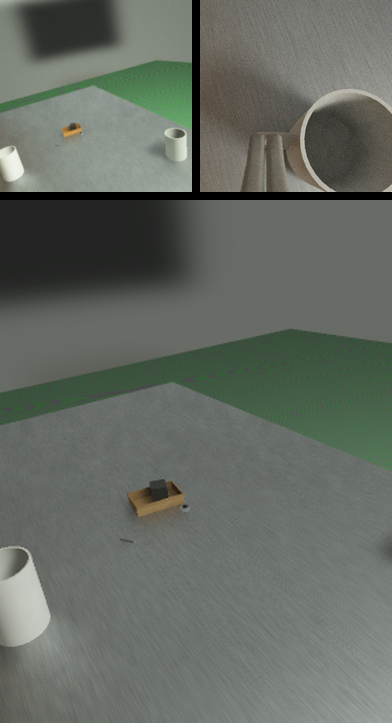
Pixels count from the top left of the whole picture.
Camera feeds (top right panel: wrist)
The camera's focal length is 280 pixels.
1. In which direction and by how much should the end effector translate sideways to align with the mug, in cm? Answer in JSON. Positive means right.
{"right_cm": 8.8}
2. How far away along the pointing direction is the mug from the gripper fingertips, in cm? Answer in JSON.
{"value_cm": 11.9}
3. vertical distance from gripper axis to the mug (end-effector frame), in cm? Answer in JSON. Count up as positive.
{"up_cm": -13.5}
